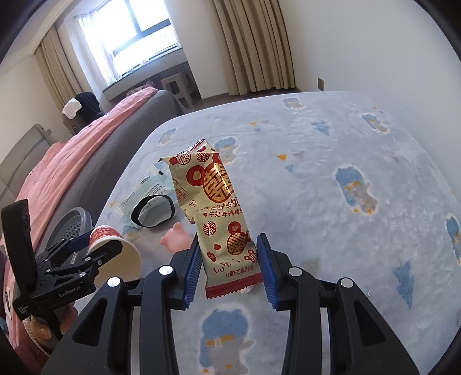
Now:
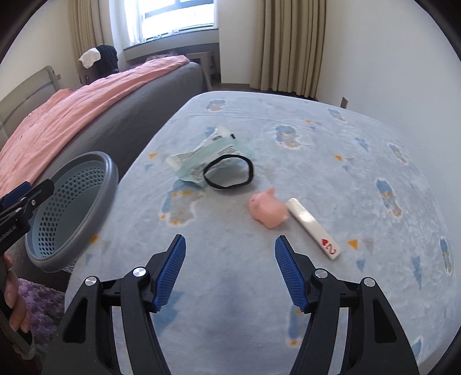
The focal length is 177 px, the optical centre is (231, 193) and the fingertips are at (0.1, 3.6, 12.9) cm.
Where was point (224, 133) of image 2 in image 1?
[153, 172]
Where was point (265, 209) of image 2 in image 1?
[171, 245]
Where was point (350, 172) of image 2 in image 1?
[295, 172]
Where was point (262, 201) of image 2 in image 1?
[169, 238]
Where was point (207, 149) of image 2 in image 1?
[136, 194]
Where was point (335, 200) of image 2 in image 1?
[266, 216]
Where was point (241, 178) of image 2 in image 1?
[168, 213]
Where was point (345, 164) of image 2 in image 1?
[290, 163]
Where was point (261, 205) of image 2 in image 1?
[168, 242]
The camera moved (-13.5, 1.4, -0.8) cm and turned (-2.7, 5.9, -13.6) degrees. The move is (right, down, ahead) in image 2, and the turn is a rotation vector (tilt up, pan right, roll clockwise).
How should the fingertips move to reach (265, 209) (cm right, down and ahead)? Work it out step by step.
In image 1: (171, 245)
Lens distortion: small
Corrected for the turn = (171, 245) rotated by (2.7, -5.9, 13.6) degrees = (141, 220)
Disparity in x = 141 - 265 = -124 px
Pixels from centre = 141 - 231 = -90 px
Depth = (focal length × move right - pixels from centre × move ahead) / disparity = (177 × (-13.5) - (-90) × (-0.8)) / (-124) = (-2389.5 - 72) / (-124) = -2461.5 / (-124) = 19.9 cm
Right of the camera = (x - centre x) × depth / focal length = (265 - 231) × 19.9 / 177 = 3.8 cm
Down from the camera = (y - centre y) × depth / focal length = (209 - 193) × 19.9 / 177 = 1.8 cm
From the fingertips = (right, down, depth) - fingertips = (3.8, 1.8, 19.9) - (0.1, 3.6, 12.9) = (3.7, -1.8, 7.0) cm
Between the fingers? no
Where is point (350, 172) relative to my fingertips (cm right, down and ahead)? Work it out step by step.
In image 1: (295, 172)
Lens distortion: too large to triangulate
Estimated depth ≈ 25.6 cm
Right of the camera ≈ 20.8 cm
Down from the camera ≈ -3.5 cm
From the fingertips = (right, down, depth) - fingertips = (20.8, -3.5, 25.6) - (0.1, 3.6, 12.9) = (20.7, -7.1, 12.7) cm
Between the fingers? no
